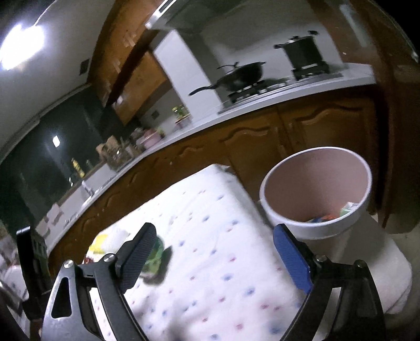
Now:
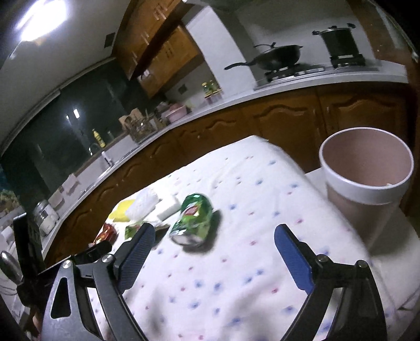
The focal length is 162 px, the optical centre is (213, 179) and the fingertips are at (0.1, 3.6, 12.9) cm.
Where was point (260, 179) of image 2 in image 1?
[207, 215]
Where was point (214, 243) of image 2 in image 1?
[165, 276]
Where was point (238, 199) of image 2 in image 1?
[187, 235]
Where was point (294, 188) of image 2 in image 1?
[234, 225]
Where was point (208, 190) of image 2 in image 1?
[166, 226]
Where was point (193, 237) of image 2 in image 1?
[146, 272]
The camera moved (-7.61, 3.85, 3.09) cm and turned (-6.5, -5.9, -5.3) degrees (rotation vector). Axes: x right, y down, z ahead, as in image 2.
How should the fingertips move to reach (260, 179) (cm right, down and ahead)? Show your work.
Match in image 1: (207, 215)
Lens distortion: small
Without the rotation = (207, 215) rotated by (6.5, 5.9, 5.3) degrees = (221, 196)
Disparity in x = 221 − 260 = -39 px
Pixels from centre = 221 − 213 = 8 px
Depth = (focal length × move right − pixels from centre × move ahead) ÷ disparity = (162 × (-7.61) − 8 × 3.09) ÷ (-39) = (-1232.82 − 24.72) ÷ (-39) = -1257.54 ÷ (-39) = 32.2 cm
Right of the camera ≈ 9.6 cm
Down from the camera ≈ 0.1 cm
Offset = (right, down, depth) − fingertips = (9.6, 0.1, 32.2) − (0.1, 3.6, 12.9) = (9.5, -3.5, 19.3) cm
Between the fingers? no
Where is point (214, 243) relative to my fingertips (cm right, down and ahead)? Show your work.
Match in image 1: (165, 276)
Lens distortion: too large to triangulate
Depth by eye ≈ 23.6 cm
Right of the camera ≈ 0.2 cm
Down from the camera ≈ 9.9 cm
Offset = (right, down, depth) − fingertips = (0.2, 9.9, 23.6) − (0.1, 3.6, 12.9) = (0.1, 6.3, 10.7) cm
Between the fingers? no
